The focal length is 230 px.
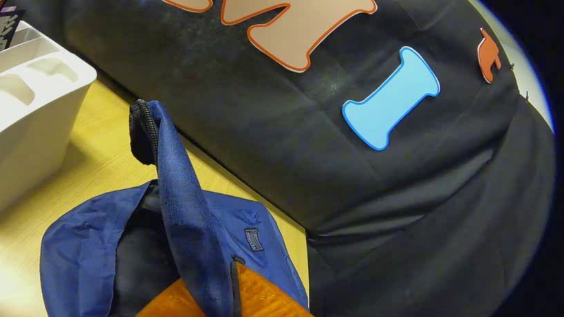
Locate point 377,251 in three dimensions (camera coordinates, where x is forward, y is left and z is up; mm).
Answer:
(755, -404, -398)

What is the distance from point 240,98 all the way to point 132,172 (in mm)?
293

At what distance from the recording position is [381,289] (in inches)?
25.12

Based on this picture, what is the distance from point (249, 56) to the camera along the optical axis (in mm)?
420

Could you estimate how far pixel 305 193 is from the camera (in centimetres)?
61.7

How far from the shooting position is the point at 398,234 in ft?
2.387

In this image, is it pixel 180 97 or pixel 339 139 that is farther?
pixel 339 139

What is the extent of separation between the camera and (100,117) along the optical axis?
1.189ft

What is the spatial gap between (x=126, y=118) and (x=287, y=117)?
391 millimetres

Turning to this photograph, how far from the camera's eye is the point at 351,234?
0.712 metres

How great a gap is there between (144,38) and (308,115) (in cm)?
44.0

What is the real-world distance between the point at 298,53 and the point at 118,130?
440 millimetres

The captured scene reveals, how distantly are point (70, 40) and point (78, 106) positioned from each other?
0.471m

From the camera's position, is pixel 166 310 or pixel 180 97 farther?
pixel 180 97

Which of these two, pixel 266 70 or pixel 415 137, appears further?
pixel 415 137

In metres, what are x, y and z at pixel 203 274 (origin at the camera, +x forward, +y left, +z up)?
(0.092, 0.037, -0.067)

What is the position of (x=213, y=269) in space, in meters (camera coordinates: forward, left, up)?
(0.097, 0.032, -0.066)

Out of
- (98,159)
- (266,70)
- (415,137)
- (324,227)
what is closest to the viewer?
(98,159)

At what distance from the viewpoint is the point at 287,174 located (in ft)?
1.918

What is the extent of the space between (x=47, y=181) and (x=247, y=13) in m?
0.508

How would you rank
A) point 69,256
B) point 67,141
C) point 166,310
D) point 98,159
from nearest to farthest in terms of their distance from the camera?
point 166,310
point 69,256
point 67,141
point 98,159

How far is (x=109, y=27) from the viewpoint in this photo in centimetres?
32.9

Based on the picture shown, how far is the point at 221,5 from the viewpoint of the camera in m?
0.333
